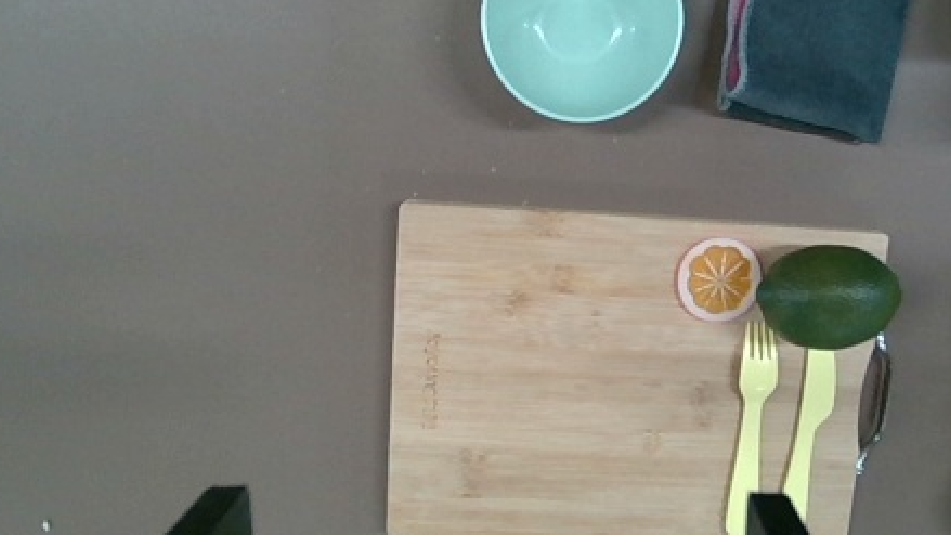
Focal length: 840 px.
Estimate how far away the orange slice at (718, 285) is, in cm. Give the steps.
Real size ≈ 5.8 cm
Endpoints: (718, 237), (718, 321)
Size in the image = 321 - 237 = 84 px
Distance from the camera = focal length · real size / size in the image = 840 · 5.8 / 84 = 58.0 cm
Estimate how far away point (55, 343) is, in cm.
56.6
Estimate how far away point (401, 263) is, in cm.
55.6
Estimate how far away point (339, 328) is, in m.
0.573
